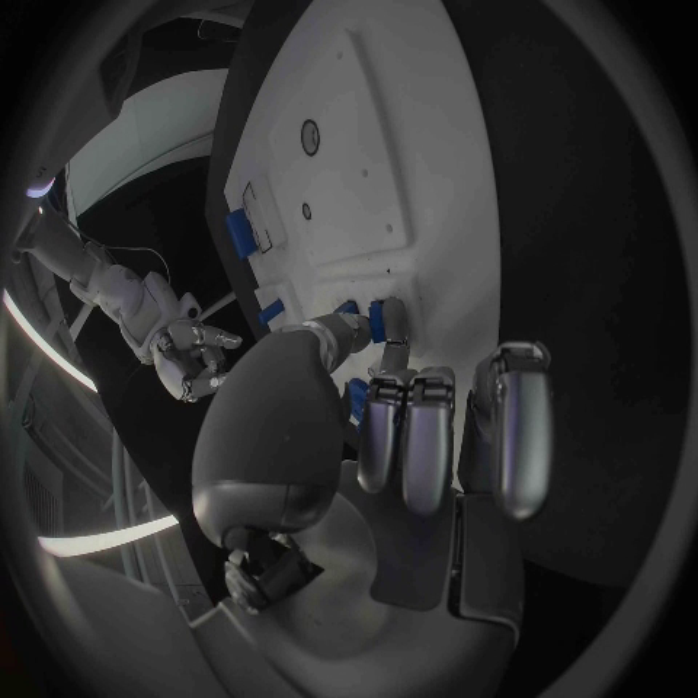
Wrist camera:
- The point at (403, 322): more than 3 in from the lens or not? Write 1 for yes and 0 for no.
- 1
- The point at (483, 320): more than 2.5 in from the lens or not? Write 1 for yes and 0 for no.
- 1
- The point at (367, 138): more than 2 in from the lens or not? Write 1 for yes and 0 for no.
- 1
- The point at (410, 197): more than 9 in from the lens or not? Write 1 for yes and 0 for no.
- 0
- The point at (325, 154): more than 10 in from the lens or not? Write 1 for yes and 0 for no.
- 0
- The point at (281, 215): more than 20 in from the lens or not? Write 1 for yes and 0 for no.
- 0
